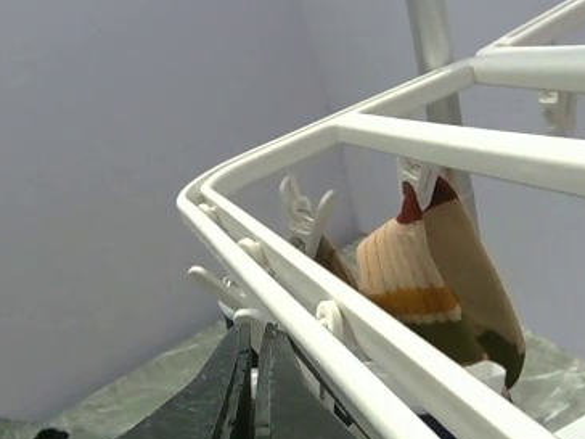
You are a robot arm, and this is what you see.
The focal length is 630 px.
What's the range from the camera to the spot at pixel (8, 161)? 76.7 cm
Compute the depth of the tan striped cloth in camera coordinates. 36.2 cm
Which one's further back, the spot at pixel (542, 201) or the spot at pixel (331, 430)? the spot at pixel (542, 201)
